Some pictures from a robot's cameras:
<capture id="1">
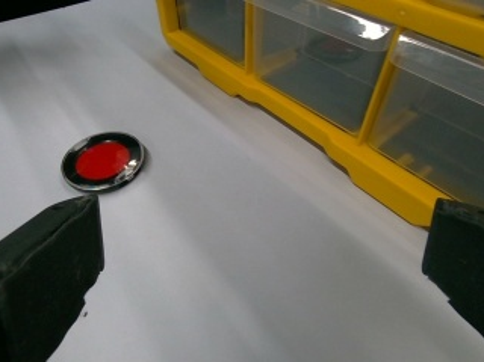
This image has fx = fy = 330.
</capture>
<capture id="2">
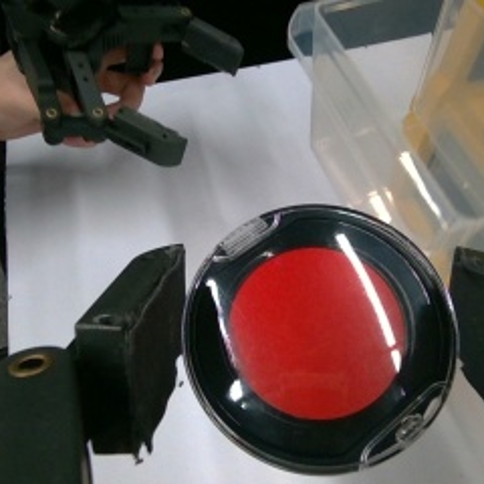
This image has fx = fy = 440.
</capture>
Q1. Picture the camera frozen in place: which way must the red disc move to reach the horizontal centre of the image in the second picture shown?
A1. left

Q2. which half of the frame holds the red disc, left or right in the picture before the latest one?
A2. left

